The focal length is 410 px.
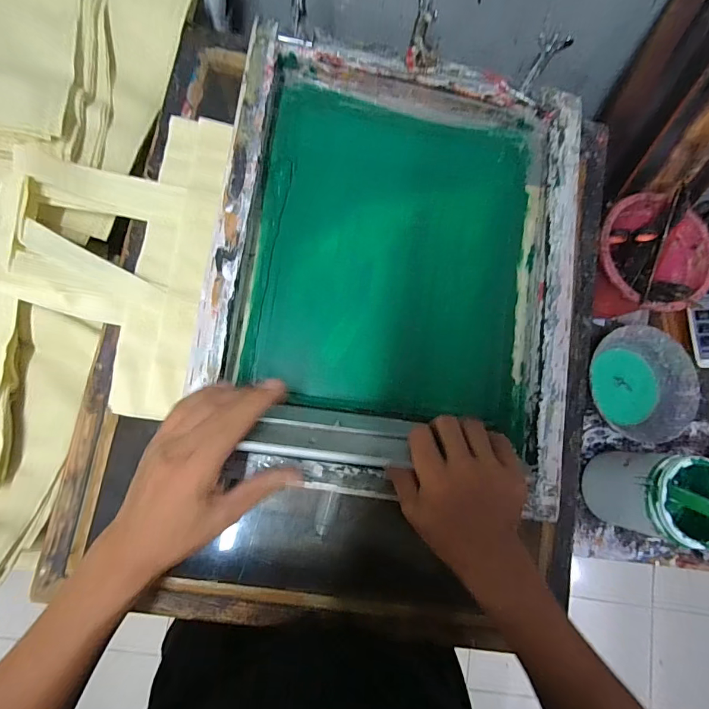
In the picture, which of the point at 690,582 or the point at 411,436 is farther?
the point at 690,582

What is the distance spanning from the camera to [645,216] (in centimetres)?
55.3

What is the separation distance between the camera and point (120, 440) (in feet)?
1.295

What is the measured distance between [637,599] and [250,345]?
5.298 ft

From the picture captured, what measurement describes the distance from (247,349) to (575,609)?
159.5 cm

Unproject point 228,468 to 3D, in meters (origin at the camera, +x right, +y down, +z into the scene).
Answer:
(-0.107, 0.099, 0.350)

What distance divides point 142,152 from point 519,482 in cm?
47.9

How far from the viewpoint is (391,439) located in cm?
34.5

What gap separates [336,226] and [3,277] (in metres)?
0.303

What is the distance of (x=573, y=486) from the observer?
41.9 centimetres

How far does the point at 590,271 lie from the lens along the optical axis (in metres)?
0.467

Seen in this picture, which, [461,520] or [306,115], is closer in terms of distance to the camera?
[461,520]

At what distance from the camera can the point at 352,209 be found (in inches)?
17.42

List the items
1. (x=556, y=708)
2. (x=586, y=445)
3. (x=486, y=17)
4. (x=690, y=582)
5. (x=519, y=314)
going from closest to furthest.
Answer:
1. (x=556, y=708)
2. (x=519, y=314)
3. (x=486, y=17)
4. (x=586, y=445)
5. (x=690, y=582)

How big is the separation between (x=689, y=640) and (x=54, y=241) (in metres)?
1.931

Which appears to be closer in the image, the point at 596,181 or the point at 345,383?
the point at 345,383

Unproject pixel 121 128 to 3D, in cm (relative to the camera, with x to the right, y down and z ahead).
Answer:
(-24.5, -23.7, 44.8)

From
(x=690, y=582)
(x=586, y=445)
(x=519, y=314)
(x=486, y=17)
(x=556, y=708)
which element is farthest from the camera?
(x=690, y=582)

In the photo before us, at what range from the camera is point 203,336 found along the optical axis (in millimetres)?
366

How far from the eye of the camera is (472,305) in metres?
0.442

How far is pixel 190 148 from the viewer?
1.425 ft

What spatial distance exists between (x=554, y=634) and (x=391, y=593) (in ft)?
0.939

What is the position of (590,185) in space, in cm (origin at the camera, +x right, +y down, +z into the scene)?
(27.5, -19.5, 48.7)
